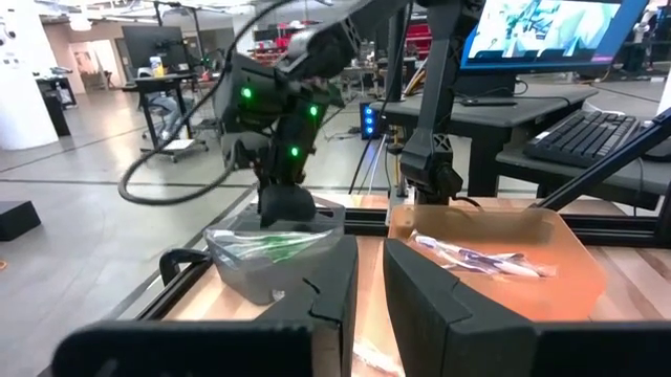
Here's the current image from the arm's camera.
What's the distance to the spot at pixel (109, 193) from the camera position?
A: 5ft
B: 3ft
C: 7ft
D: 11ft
D

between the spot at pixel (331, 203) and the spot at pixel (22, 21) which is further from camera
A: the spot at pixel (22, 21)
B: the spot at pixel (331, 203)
A

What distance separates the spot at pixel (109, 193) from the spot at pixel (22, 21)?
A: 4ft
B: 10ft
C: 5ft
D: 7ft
B

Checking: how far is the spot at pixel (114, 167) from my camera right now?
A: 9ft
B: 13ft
B

